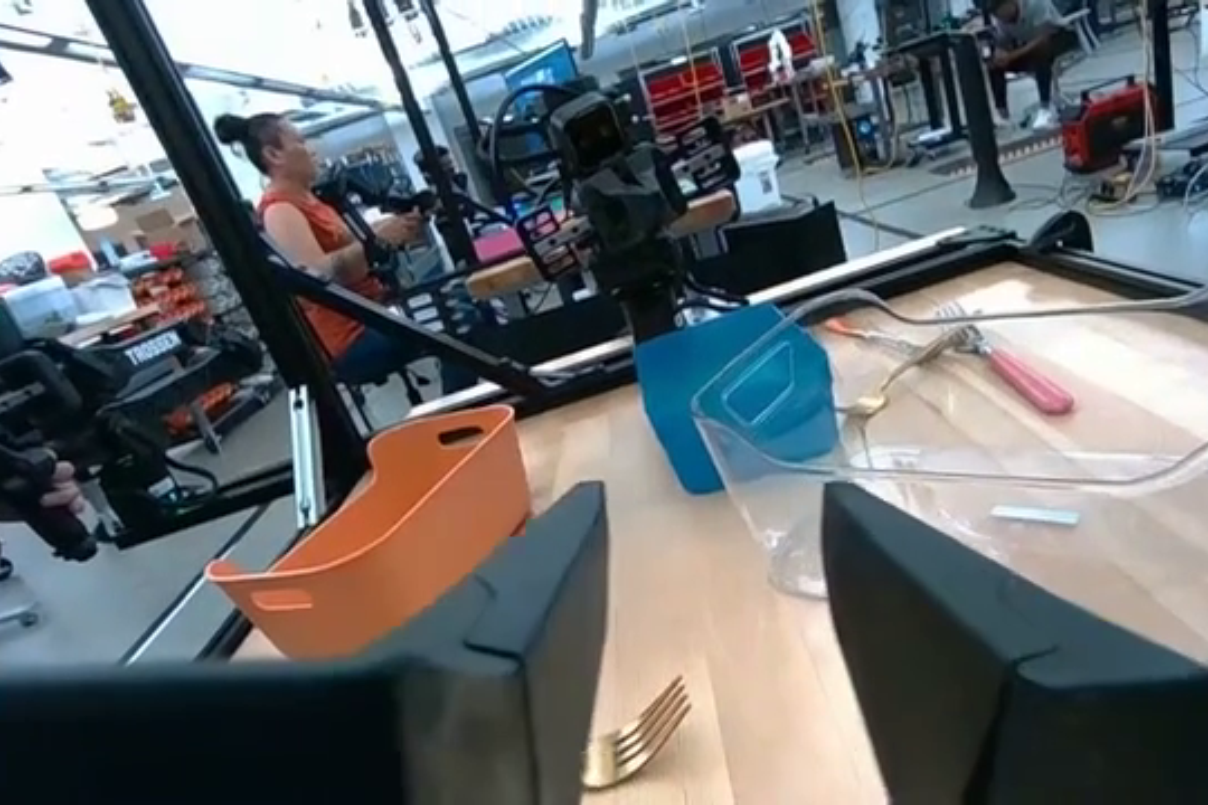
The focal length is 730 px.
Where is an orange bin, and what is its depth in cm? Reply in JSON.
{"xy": [439, 506], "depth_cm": 42.7}
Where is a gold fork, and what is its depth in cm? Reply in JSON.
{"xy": [623, 750], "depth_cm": 30.6}
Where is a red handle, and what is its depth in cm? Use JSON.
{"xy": [1021, 376], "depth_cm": 49.8}
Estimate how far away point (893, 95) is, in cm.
453.8
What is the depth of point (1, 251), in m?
3.742
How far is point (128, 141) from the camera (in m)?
4.086
